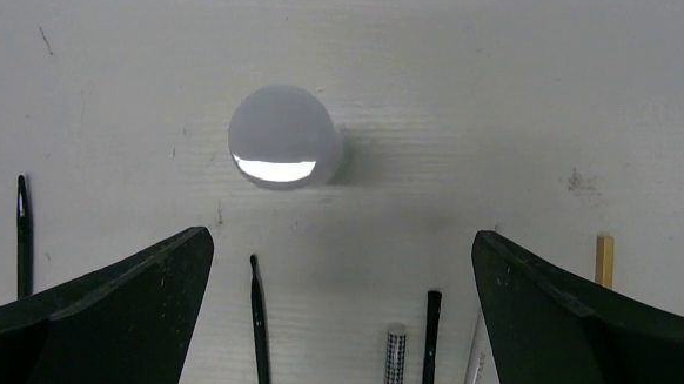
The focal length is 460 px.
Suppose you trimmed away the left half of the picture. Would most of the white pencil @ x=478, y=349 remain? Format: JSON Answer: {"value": "yes"}
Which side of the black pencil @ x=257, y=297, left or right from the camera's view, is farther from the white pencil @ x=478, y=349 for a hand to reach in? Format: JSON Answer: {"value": "left"}
